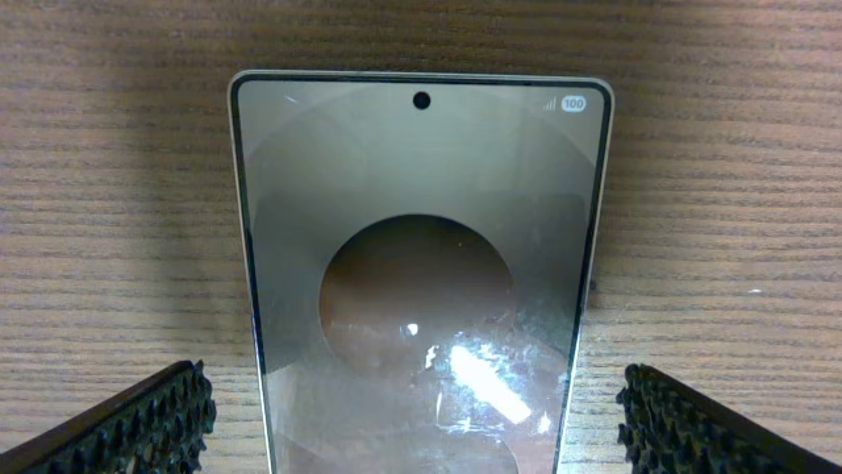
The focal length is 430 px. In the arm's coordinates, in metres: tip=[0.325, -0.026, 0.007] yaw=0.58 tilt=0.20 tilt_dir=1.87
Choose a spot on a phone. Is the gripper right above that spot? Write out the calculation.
Phone: pixel (419, 177)
Where the gripper would land: (418, 363)
Gap right in the image ≈ 0.000 m
Gap up in the image ≈ 0.047 m
Image right, in the arm's axes = (cos(yaw), sin(yaw)) = (cos(0.58), sin(0.58)) = (0.836, 0.548)
Image up, in the arm's axes = (-sin(yaw), cos(yaw)) = (-0.548, 0.836)
Move = gap right × image right + gap up × image up = 0.000 × (0.836, 0.548) + 0.047 × (-0.548, 0.836) = (-0.026, 0.039) m
New position = tip + move = (0.325, -0.026) + (-0.026, 0.039) = (0.299, 0.013) m
Distance to move = √((-0.026)² + 0.039²) = 0.047 m
Lined up (within 0.02 m)? 0.047 ≥ 0.02, so no
